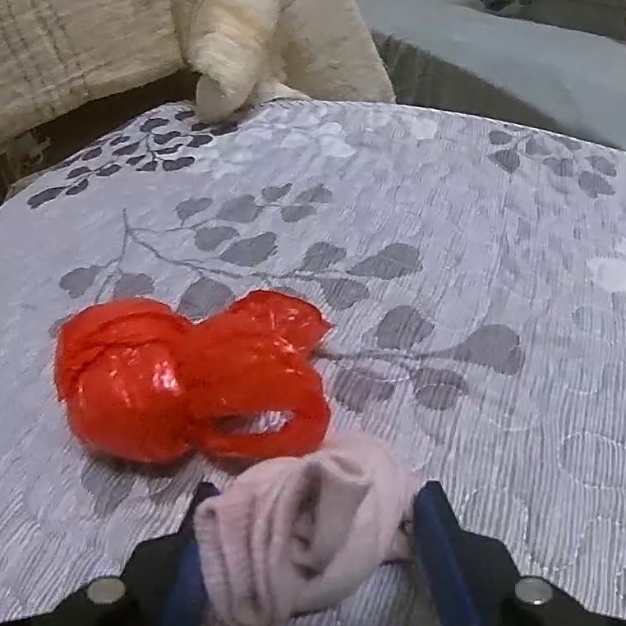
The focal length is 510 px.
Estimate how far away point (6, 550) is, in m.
0.136
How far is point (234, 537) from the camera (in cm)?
10.5
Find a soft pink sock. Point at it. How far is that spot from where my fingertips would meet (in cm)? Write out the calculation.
Where the fingertips would meet: at (325, 513), depth: about 12.9 cm
Soft pink sock: at (297, 533), depth: about 10.7 cm
Forward = object depth - fingertip depth = 10.7 - 12.9 = -2.2 cm
Right of the fingertips: about -0.6 cm
Down from the fingertips: about -0.1 cm
Total distance = sqrt(forward^2 + right^2 + down^2) = sqrt((-2.2)^2 + (-0.6)^2 + (-0.1)^2) = 2.3 cm
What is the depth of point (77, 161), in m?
0.349
